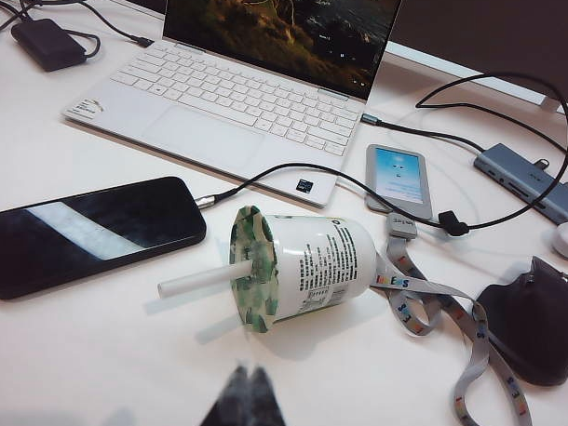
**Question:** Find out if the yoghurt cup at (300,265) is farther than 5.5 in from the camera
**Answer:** Yes.

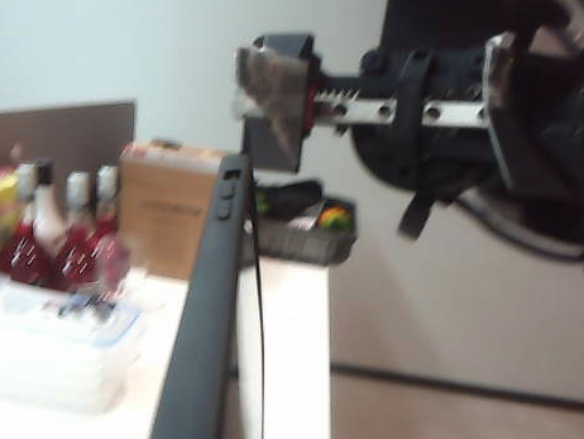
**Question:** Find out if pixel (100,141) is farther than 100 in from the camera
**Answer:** No.

